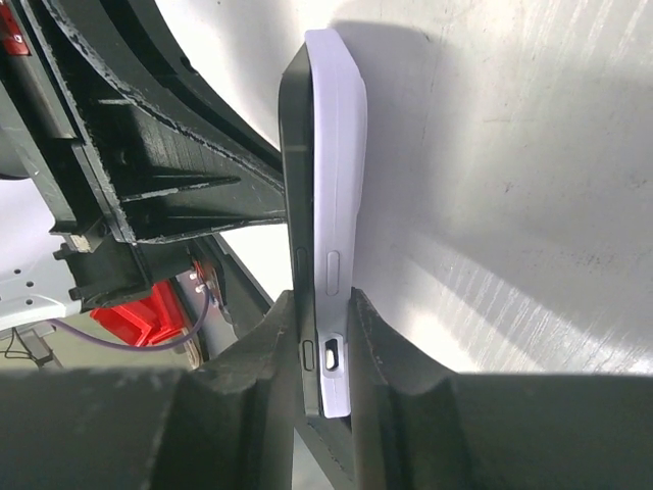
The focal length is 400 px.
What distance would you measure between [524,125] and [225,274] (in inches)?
15.15

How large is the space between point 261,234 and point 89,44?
18.3 cm

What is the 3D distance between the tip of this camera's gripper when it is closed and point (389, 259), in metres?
0.04

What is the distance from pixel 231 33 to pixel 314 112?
0.497ft

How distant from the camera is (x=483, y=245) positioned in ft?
0.41

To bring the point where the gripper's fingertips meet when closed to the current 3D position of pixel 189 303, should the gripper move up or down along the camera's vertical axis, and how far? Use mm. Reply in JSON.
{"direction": "down", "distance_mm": 91}

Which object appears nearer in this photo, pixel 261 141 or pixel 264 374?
pixel 264 374

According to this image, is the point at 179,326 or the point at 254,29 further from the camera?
the point at 179,326

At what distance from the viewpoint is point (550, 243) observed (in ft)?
0.34

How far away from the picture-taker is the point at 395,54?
125 millimetres

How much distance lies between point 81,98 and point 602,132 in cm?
15.7

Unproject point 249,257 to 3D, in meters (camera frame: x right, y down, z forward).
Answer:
(-0.068, 0.006, 0.348)

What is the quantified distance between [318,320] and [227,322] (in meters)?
0.40

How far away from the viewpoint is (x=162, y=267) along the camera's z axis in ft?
1.60

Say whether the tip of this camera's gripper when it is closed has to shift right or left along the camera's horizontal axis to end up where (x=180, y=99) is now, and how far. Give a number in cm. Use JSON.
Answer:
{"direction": "left", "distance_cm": 5.5}

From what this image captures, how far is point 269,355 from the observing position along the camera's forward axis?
0.278 feet

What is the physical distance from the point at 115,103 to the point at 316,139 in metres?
0.09

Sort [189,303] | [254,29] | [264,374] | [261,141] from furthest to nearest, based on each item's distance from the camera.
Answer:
[189,303] → [254,29] → [261,141] → [264,374]

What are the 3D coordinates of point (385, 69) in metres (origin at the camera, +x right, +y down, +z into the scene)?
(0.019, -0.060, 0.131)

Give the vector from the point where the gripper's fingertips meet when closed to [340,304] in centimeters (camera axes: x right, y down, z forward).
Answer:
(0.6, 0.0, -1.9)

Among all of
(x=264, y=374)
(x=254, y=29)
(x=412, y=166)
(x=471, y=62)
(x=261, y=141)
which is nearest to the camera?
(x=264, y=374)

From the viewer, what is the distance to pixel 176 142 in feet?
0.51

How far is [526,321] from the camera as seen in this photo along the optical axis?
0.12m

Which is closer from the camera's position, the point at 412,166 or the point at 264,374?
the point at 264,374

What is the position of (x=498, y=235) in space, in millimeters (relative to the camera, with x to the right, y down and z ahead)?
(51, -4, 117)

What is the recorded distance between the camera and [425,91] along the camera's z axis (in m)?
0.12

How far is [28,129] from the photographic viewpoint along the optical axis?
0.453 ft
